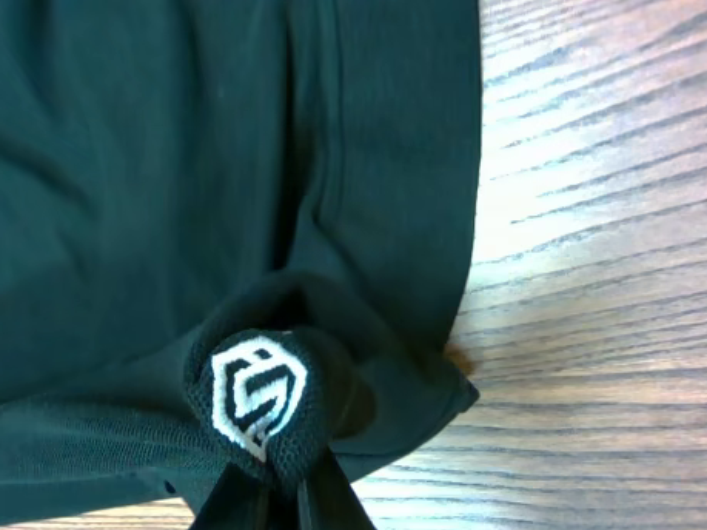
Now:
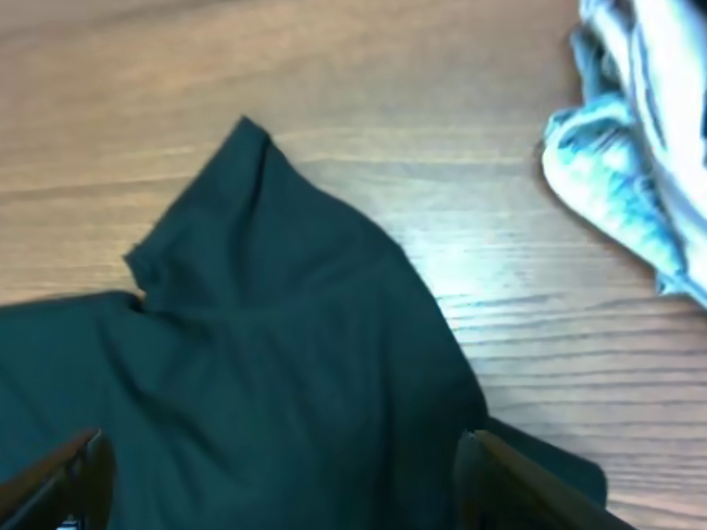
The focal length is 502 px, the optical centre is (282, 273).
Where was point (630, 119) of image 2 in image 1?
out of view
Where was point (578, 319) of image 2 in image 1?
[624, 74]
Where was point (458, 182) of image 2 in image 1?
out of view
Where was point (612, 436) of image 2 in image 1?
out of view
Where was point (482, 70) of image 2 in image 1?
out of view
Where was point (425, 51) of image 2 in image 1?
out of view
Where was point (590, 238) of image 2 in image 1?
out of view
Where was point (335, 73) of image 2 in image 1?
out of view
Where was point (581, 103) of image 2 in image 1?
out of view
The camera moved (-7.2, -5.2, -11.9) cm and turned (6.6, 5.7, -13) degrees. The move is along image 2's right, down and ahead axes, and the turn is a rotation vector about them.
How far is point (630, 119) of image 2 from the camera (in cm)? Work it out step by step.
Same point in image 1: out of view, so can't triangulate
Depth ~ 27.1 cm
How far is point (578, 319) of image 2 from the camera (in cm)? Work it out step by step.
Same point in image 1: (624, 74)
Lens distortion: small
Without the rotation = (624, 74) rotated by (-6.6, -5.7, 13) degrees = (573, 216)
Parallax in y = 216 - 319 = -103 px
Pixels from centre = 216 - 273 = -57 px
Depth = (focal length * move down - pixels from centre * move ahead) / parallax = (502 * (-5.2) - (-57) * (-11.9)) / (-103) = (-2610.4 - 678.3) / (-103) = -3288.7 / (-103) = 31.9 cm
